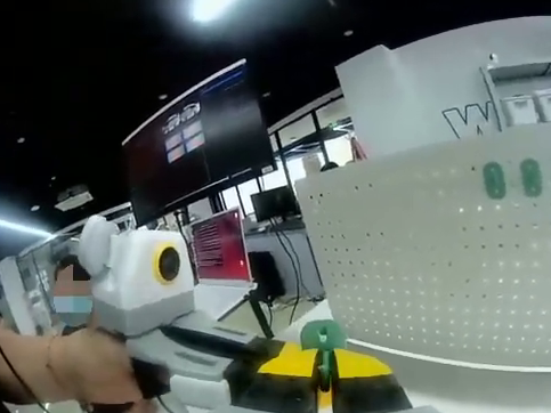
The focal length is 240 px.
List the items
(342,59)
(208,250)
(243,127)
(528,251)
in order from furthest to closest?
(342,59) → (208,250) → (243,127) → (528,251)

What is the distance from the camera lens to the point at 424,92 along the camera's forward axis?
2146mm

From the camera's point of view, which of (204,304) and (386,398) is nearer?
(386,398)

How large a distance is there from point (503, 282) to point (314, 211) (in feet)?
1.133

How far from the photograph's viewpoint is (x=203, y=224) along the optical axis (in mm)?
882

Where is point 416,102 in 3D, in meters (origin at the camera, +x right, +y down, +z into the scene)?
(1.519, -1.254, 2.218)

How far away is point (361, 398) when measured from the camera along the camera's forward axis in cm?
5.3

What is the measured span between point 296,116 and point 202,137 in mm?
4020

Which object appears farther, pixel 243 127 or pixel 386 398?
pixel 243 127

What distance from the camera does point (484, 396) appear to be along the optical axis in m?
0.165

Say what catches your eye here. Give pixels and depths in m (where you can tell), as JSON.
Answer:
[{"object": "pegboard", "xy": [466, 265], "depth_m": 0.242}, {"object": "hook assembly", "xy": [324, 340]}]

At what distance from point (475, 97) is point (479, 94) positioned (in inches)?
2.84

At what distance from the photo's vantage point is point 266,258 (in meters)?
2.721

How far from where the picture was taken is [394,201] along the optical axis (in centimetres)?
31.5

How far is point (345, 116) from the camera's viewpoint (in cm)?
364.4

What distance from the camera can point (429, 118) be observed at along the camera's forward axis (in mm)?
2191

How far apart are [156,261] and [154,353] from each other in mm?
56

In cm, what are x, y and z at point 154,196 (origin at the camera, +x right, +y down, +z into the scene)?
(-42.8, -4.5, 77.5)
